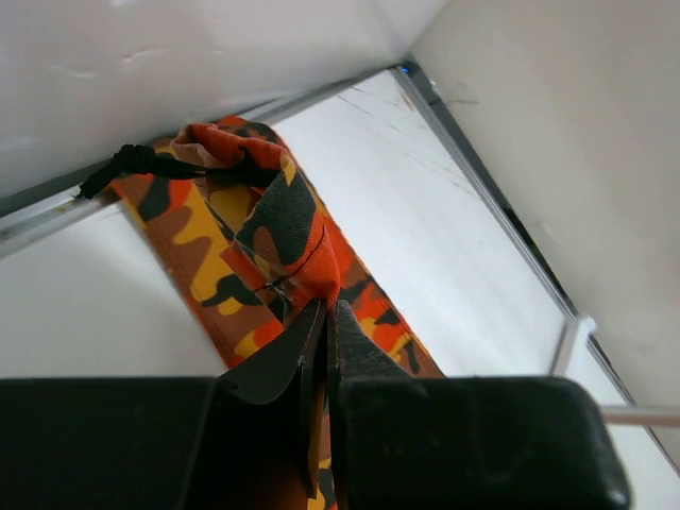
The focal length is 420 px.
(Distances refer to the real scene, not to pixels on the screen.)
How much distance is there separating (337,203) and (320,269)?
36.9 cm

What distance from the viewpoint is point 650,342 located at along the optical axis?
663 millimetres

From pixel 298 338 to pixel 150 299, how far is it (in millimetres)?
298

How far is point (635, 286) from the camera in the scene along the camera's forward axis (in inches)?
24.78

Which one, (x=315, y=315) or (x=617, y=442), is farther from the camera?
(x=617, y=442)

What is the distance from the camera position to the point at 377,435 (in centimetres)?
3.1

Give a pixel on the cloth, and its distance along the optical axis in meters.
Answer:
(303, 271), 0.130 meters

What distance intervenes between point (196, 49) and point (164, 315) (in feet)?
0.760

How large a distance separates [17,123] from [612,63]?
24.46 inches

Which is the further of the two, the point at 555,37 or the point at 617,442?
the point at 617,442

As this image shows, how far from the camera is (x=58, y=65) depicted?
0.924 ft

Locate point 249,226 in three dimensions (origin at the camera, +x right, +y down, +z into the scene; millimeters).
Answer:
(-28, -10, 124)

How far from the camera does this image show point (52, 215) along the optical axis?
1.246ft

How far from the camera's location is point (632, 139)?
0.531 m

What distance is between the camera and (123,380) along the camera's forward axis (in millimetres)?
34

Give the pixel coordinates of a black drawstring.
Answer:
[139,162]

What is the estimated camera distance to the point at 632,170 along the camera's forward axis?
550 mm

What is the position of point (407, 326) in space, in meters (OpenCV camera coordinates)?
(0.076, 0.077, 0.490)

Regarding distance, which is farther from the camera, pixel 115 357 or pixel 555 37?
pixel 555 37
